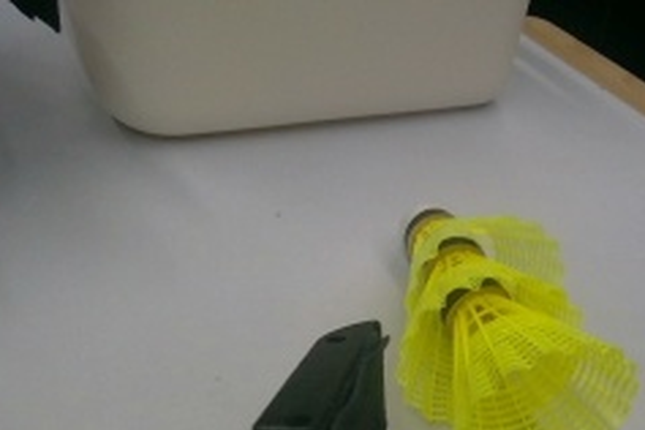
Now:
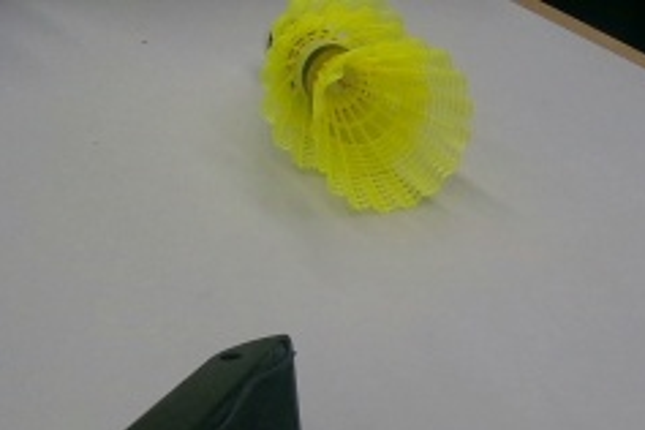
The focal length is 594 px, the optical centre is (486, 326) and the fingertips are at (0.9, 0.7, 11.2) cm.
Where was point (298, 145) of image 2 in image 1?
[428, 391]
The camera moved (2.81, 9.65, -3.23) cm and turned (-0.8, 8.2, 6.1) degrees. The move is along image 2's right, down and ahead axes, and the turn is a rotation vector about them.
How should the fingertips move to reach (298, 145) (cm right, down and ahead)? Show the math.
In image 1: (428, 391)
Lens distortion: small
Corrected for the turn = (428, 391) rotated by (0.8, -8.2, -6.1) degrees = (348, 395)
Parallax in y = 395 - 145 = 250 px
Pixels from centre = 395 - 326 = 69 px
Depth = (focal length × move down - pixels from centre × move ahead) / parallax = (594 × 9.65 - 69 × (-3.23)) / 250 = (5732.1 - (-222.87)) / 250 = 5954.97 / 250 = 23.8 cm
Right of the camera = (x - centre x) × depth / focal length = (298 - 486) × 23.8 / 594 = -7.5 cm
Down from the camera = (y - centre y) × depth / focal length = (145 - 326) × 23.8 / 594 = -7.3 cm
From the fingertips = (right, down, depth) - fingertips = (-7.5, -7.3, 23.8) - (0.9, 0.7, 11.2) = (-8.4, -8.0, 12.6) cm
Between the fingers? no
